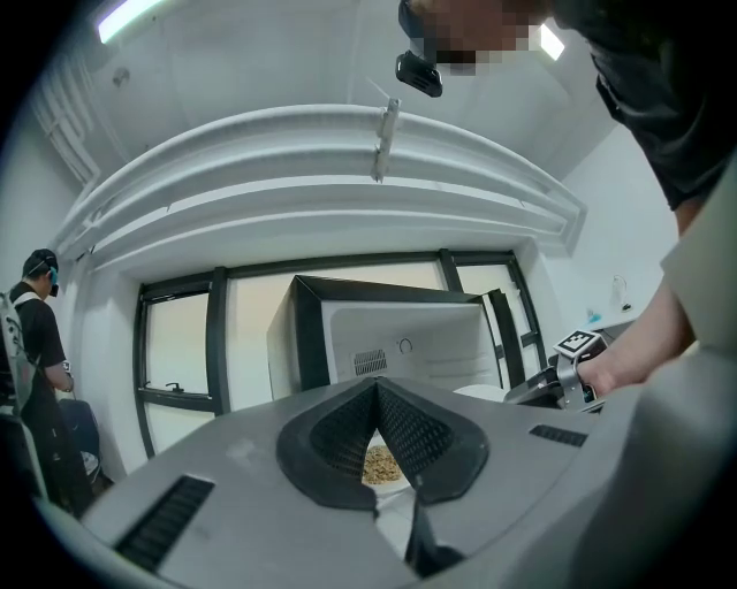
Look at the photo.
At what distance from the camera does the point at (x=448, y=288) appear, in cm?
Roughly 126.8 cm.

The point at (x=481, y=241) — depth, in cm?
That's 125.8 cm.

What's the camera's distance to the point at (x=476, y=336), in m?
Roughly 0.364 m.

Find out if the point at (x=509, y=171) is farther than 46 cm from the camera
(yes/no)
Yes

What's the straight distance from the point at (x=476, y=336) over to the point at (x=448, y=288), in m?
My estimate is 0.979 m.

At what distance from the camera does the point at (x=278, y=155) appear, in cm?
It's roughly 60.9 cm from the lens.

